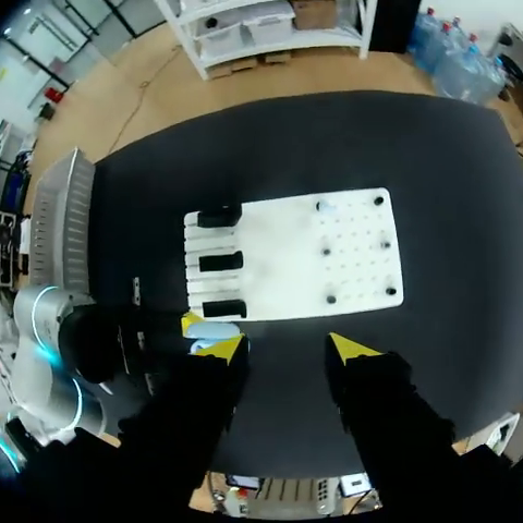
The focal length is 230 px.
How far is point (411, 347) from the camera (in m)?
0.279
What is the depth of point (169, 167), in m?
0.330
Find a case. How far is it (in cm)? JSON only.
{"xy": [214, 330], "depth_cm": 17.4}
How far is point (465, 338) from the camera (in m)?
0.270
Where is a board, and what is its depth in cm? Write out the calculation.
Position in the image: (309, 256)
Edge pixels: (285, 197), (298, 318)
Span in pixels = sqrt((298 - 285)**2 + (318 - 197)**2) = 122 px
Actual span ~ 16.0 cm
Distance from the camera = focal length * actual span / span in pixels = 230 * 16.0 / 122 = 30.2 cm
